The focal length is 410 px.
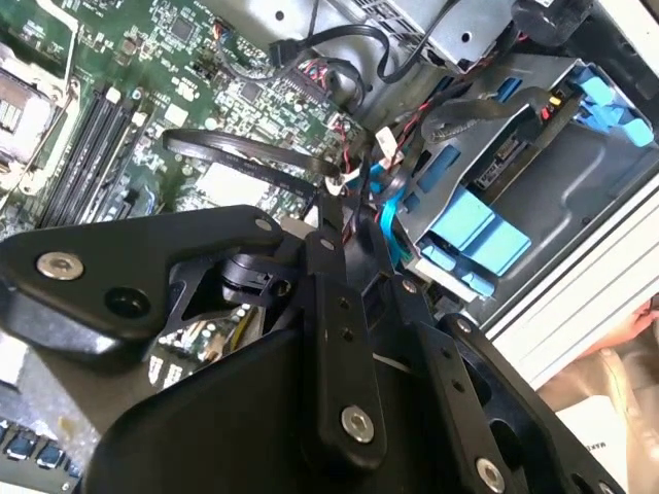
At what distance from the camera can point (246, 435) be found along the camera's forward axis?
0.062 m

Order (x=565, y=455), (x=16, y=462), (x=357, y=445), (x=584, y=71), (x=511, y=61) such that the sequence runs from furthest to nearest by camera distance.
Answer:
(x=16, y=462), (x=511, y=61), (x=584, y=71), (x=565, y=455), (x=357, y=445)

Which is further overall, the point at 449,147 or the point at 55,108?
the point at 55,108

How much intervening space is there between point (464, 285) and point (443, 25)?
141mm

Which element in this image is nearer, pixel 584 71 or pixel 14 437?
pixel 584 71

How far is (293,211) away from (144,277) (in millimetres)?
270

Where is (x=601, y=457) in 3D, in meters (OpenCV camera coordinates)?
(0.378, 0.292, 0.557)

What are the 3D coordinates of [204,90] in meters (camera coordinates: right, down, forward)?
(-0.089, -0.112, 0.291)

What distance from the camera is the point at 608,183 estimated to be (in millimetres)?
217

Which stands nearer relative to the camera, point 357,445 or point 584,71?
point 357,445

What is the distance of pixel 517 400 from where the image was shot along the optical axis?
0.093 metres

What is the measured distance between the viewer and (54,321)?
6.1 cm

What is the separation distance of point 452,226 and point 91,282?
0.574 ft

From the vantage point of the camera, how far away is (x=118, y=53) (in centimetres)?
27.5

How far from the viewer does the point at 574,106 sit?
0.180 m

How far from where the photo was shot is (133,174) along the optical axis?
31.3 cm

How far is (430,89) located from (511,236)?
0.510 feet

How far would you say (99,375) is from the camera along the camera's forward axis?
2.51 inches

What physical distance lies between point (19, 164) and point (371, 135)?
0.263 m

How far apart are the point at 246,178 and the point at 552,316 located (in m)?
0.367

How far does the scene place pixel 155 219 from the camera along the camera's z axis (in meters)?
0.089

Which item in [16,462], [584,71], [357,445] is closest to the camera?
[357,445]

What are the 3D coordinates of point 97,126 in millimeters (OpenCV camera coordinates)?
(-164, -85, 286)
